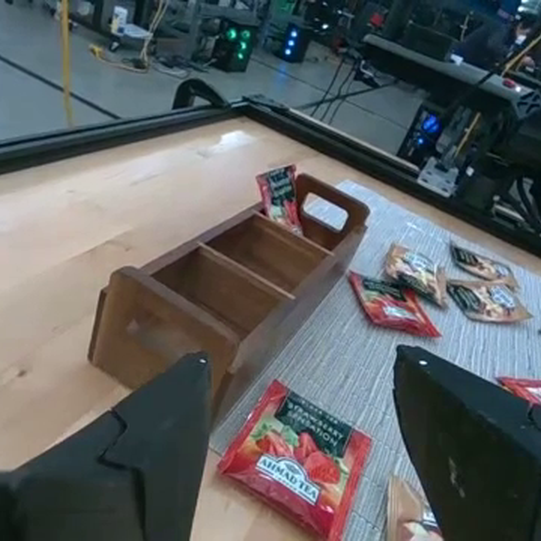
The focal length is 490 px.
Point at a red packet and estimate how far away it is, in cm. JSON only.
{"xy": [293, 448], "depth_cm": 25.0}
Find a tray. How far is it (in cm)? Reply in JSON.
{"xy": [218, 286], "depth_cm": 30.1}
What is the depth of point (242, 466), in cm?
23.1
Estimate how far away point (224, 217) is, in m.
0.455
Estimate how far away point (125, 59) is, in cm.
393.6
